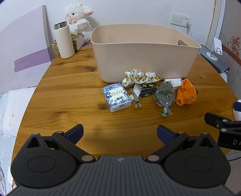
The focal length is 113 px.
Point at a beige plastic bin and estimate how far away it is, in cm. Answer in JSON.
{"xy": [143, 50], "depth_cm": 21.2}
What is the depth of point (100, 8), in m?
0.49
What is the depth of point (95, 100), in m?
0.26
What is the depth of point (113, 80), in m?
0.28
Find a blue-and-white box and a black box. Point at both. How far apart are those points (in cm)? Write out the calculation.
Blue-and-white box: pixel (116, 98), depth ≈ 23.5 cm
Black box: pixel (147, 89), depth ≈ 24.4 cm
Gap across the image ≈ 6.9 cm
Depth gap = 24.4 - 23.5 = 0.9 cm
Total distance = √(gap across the image² + depth gap²) = √(6.9² + 0.9²) = 7.0 cm
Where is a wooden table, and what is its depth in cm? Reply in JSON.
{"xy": [67, 93], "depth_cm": 27.8}
